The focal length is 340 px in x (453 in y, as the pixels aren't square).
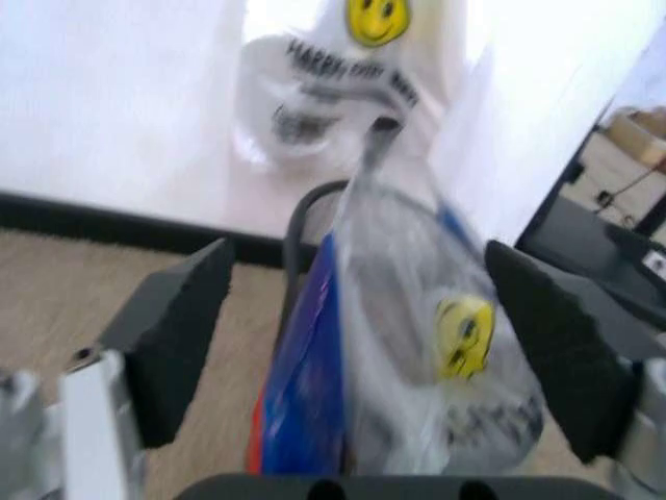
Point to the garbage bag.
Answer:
[438, 343]

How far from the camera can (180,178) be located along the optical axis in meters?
0.492

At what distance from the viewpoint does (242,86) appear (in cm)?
39.3

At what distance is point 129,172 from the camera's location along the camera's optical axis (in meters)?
0.470

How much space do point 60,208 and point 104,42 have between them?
0.658 feet

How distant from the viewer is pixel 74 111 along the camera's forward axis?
415 mm

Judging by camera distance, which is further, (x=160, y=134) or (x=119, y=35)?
(x=160, y=134)

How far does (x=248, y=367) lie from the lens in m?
0.488

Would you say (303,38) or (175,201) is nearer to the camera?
(303,38)

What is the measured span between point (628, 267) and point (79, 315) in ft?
4.979

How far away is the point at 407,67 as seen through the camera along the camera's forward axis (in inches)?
17.96

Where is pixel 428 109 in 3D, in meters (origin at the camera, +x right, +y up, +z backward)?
(0.125, 0.139, -0.439)

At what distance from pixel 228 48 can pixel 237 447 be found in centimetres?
37.3

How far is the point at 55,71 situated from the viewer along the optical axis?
0.389m

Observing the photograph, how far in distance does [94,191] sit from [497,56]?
615mm

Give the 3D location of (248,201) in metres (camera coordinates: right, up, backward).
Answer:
(-0.134, 0.060, -0.538)

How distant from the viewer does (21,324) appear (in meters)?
0.408
